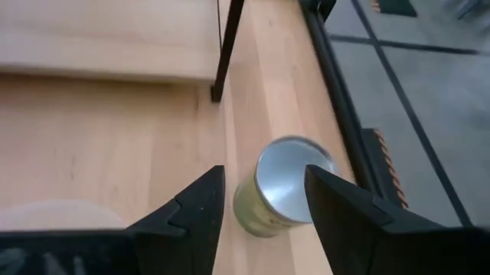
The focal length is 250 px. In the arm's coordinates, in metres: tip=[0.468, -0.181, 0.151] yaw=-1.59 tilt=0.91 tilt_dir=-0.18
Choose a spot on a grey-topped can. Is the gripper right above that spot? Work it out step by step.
Grey-topped can: pixel (271, 210)
Where the gripper would land: (221, 237)
Gap right in the image ≈ 0.023 m
Gap up in the image ≈ 0.005 m
Image right, in the arm's axes = (cos(yaw), sin(yaw)) = (cos(-1.59), sin(-1.59)) = (-0.019, -1.000)
Image up, in the arm's axes = (-sin(yaw), cos(yaw)) = (1.000, -0.019)
Move = gap right × image right + gap up × image up = 0.023 × (-0.019, -1.000) + 0.005 × (1.000, -0.019) = (0.005, -0.023) m
New position = tip + move = (0.468, -0.181) + (0.005, -0.023) = (0.473, -0.204) m
Length of the move = √(0.005² + (-0.023)²) = 0.024 m
Lined up (within 0.02 m)? 0.024 ≥ 0.02, so no
